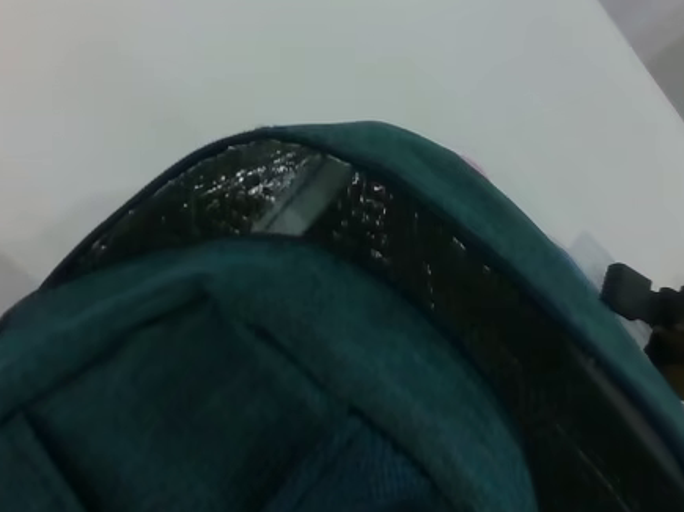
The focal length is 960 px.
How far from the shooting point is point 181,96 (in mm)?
457

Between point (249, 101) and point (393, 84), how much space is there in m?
0.129

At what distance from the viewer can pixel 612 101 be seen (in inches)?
31.07

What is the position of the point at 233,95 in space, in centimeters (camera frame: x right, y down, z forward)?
(-5.5, -8.2, 48.3)

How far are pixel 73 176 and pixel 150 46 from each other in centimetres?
10.0

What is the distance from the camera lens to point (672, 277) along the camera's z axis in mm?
698

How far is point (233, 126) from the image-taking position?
0.471 metres

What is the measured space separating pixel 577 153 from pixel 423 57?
0.493ft

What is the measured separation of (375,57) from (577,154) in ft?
0.635

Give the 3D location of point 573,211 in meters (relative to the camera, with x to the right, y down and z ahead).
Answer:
(0.155, -0.030, 0.654)

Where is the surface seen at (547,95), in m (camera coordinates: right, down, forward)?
(0.153, -0.120, 0.719)

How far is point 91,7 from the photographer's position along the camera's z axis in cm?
44.6

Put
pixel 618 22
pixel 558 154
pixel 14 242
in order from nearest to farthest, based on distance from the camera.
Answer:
pixel 14 242
pixel 558 154
pixel 618 22

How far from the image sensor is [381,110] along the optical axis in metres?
0.563

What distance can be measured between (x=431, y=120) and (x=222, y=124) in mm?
173

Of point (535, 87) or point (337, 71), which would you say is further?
point (535, 87)

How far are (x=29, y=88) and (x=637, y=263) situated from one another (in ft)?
1.447

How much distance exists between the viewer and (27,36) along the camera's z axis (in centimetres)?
41.2

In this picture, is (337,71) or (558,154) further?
(558,154)

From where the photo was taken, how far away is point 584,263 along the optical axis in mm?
626

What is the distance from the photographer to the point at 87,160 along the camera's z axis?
0.399m

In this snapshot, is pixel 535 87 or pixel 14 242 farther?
pixel 535 87

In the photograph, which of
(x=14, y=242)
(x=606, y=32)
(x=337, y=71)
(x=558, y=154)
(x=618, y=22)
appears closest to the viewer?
(x=14, y=242)
